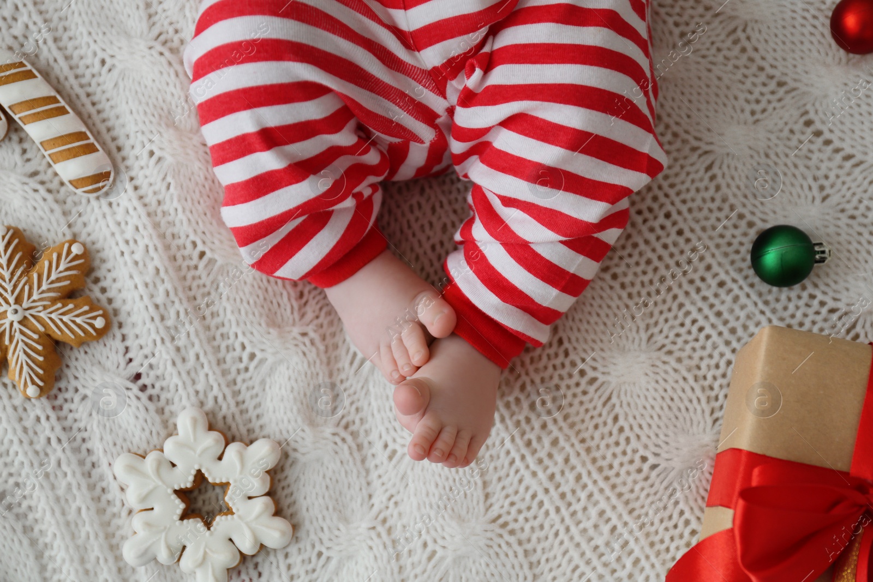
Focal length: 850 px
Using depth, how far is the surface at x=637, y=402 from the green christmas ball ornament at x=785, y=256? Answer in centimetres. -> Approx. 12.9 centimetres.
How long would a straight line from the surface at x=468, y=413 to the surface at x=851, y=377 be? Answer in centimetres. -> Approx. 22.0 centimetres.
Find the depth of the surface at x=468, y=413. Answer in centimetres. -> Approx. 51.2 centimetres.
Estimate the distance between the camera and the green christmas ball ornament at x=785, y=256. Answer in centimetres. -> Approx. 52.0 centimetres.
distance from camera to the surface at x=851, y=377? Answer in centimetres. -> Approx. 48.6 centimetres.
Tell me the distance between the camera and the surface at x=637, y=402. Answer in centimetres. -> Approx. 55.4 centimetres.
what depth is the surface at x=542, y=216 at
Answer in centimetres. -> Approx. 50.4 centimetres.
